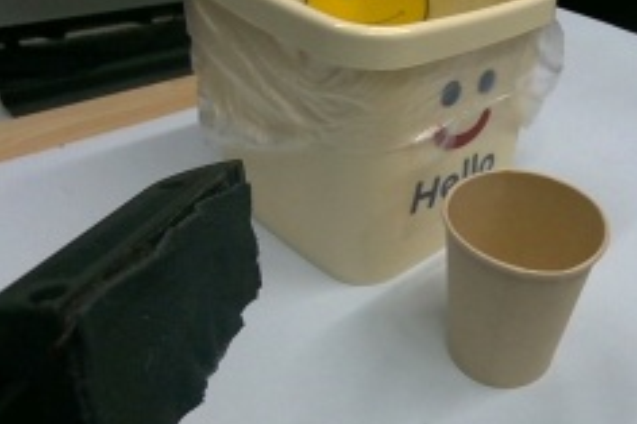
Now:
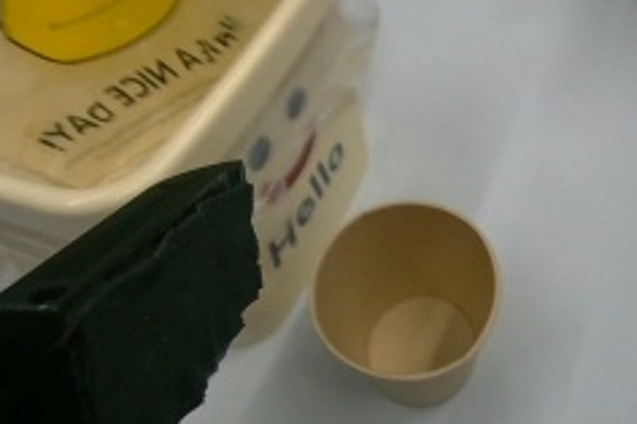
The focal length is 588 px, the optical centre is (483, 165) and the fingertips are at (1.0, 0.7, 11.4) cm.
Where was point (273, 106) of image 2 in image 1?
[472, 66]
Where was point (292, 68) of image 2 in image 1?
[494, 48]
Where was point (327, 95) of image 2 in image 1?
[512, 90]
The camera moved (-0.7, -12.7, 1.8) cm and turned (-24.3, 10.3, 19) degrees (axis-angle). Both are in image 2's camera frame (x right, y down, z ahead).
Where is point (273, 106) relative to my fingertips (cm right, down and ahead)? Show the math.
Same point in image 1: (472, 66)
Lens distortion: small
Corrected for the turn = (472, 66) rotated by (24.3, -10.3, -19) degrees = (266, -200)
Parallax in y = -200 - 106 = -306 px
Pixels from centre = -200 - 165 = -365 px
Depth = (focal length * move down - pixels from centre * move ahead) / parallax = (588 * (-12.7) - (-365) * 1.8) / (-306) = (-7467.6 - (-657)) / (-306) = -6810.6 / (-306) = 22.3 cm
Right of the camera = (x - centre x) * depth / focal length = (273 - 483) * 22.3 / 588 = -8.0 cm
Down from the camera = (y - centre y) * depth / focal length = (106 - 165) * 22.3 / 588 = -2.2 cm
From the fingertips = (right, down, depth) - fingertips = (-8.0, -2.2, 22.3) - (1.0, 0.7, 11.4) = (-9.0, -2.9, 10.9) cm
Between the fingers? no
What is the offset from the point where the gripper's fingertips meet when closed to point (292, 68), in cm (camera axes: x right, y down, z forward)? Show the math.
Same point in image 1: (494, 48)
Lens distortion: small
Corrected for the turn = (494, 48) rotated by (24.3, -10.3, -19) degrees = (283, -233)
Parallax in y = -233 - 68 = -301 px
Pixels from centre = -233 - 165 = -398 px
Depth = (focal length * move down - pixels from centre * move ahead) / parallax = (588 * (-12.7) - (-398) * 1.8) / (-301) = (-7467.6 - (-716.4)) / (-301) = -6751.2 / (-301) = 22.4 cm
Right of the camera = (x - centre x) * depth / focal length = (292 - 483) * 22.4 / 588 = -7.3 cm
Down from the camera = (y - centre y) * depth / focal length = (68 - 165) * 22.4 / 588 = -3.7 cm
From the fingertips = (right, down, depth) - fingertips = (-7.3, -3.7, 22.4) - (1.0, 0.7, 11.4) = (-8.3, -4.4, 11.0) cm
Between the fingers? no
